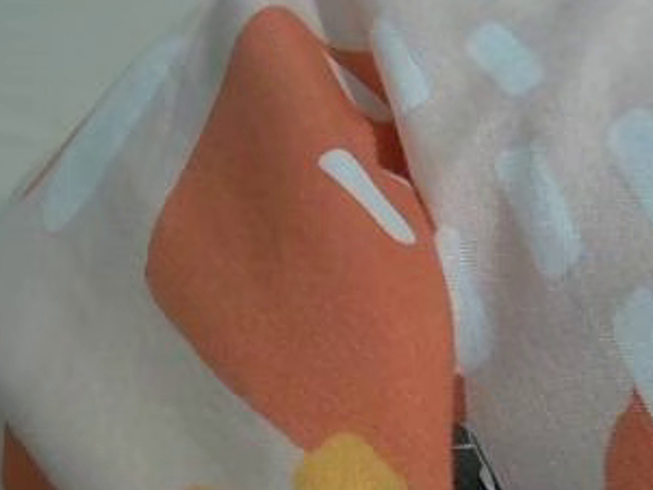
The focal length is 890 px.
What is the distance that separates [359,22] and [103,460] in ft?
0.256

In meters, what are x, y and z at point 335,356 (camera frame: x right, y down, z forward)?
(0.001, 0.011, 0.086)

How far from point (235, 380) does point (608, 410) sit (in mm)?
39

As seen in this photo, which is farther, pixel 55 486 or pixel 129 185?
pixel 129 185

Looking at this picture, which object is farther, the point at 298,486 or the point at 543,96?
the point at 543,96

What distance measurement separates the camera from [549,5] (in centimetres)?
13.1

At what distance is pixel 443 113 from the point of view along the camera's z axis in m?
0.121

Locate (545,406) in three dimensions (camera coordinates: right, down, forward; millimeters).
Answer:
(24, 18, 95)

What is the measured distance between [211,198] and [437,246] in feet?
0.093

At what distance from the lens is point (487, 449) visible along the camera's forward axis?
0.095 m

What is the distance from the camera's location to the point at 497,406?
0.098 m

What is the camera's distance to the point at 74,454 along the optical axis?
0.088 meters

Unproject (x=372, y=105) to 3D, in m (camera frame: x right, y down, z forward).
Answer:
(0.006, -0.020, 0.128)

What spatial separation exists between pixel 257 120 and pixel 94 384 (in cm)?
4.1

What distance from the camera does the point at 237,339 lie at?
9.2 cm

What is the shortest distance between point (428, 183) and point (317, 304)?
31mm

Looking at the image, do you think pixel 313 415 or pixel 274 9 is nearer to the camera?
pixel 313 415

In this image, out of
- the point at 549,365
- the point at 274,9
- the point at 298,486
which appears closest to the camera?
the point at 298,486

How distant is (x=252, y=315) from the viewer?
0.094 metres

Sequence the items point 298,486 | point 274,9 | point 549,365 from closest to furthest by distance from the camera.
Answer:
point 298,486, point 549,365, point 274,9

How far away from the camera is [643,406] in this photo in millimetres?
92

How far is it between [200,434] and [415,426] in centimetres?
2.1

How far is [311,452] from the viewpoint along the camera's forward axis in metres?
0.078
